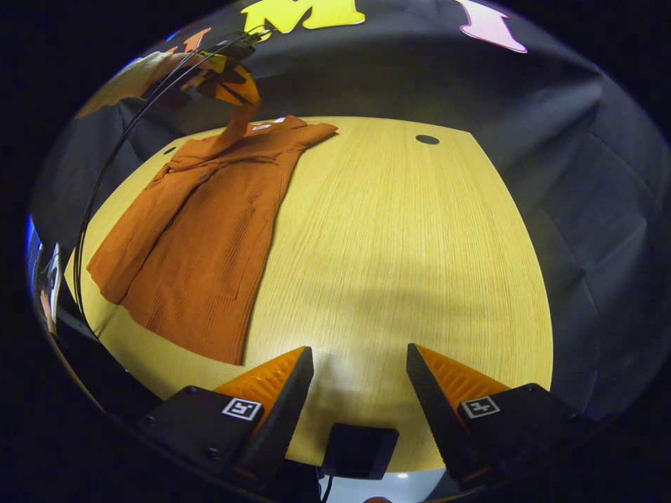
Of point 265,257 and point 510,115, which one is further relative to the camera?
point 510,115

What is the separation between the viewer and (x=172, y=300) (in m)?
0.206

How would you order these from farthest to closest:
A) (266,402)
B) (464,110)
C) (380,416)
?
(464,110)
(380,416)
(266,402)

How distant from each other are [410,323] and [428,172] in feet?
0.945

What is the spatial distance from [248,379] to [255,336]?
0.328 feet

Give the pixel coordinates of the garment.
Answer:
(205, 231)

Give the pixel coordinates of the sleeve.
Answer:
(237, 122)

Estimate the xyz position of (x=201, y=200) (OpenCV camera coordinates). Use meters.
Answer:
(-0.222, -0.094, 0.316)

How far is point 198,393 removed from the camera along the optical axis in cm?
6.7

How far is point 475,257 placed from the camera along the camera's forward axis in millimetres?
228

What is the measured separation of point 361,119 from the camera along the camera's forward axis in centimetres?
52.9

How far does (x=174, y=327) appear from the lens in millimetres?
187

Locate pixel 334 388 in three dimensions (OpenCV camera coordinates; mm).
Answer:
(-4, 129, 157)

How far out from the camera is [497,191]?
1.016ft

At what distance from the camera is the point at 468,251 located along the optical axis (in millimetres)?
234

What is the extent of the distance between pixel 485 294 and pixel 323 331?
0.173 m

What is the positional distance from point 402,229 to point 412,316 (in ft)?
0.396

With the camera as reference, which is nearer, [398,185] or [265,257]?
[265,257]

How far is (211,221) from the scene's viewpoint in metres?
0.283
